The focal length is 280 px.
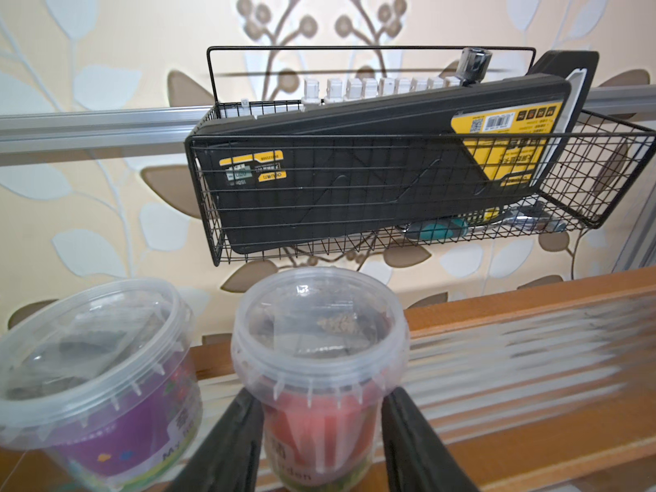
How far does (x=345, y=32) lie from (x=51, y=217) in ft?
1.291

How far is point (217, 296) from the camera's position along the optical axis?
405 millimetres

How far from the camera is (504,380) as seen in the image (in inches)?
6.12

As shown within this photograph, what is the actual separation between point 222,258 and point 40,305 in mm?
340

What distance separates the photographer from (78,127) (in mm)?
272

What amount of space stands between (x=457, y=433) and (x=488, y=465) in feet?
0.051

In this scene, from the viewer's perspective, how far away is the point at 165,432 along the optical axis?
117 mm

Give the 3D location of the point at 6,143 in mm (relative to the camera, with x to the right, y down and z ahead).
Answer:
(-317, -95, 264)

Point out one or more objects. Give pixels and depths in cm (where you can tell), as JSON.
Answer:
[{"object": "purple tub", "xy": [101, 383], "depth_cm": 8.9}, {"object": "seed container", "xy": [317, 340]}]

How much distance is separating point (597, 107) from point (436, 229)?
36.0cm

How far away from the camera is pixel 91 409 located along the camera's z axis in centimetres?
8.8

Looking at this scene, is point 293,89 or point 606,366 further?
point 293,89

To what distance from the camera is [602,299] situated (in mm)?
213

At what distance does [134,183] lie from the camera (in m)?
0.320

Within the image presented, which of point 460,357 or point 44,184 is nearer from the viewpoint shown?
point 460,357

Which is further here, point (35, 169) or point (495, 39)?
point (495, 39)

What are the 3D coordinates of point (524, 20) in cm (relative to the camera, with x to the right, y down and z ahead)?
(23.8, -25.8, 33.8)

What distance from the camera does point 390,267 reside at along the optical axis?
45.4 cm
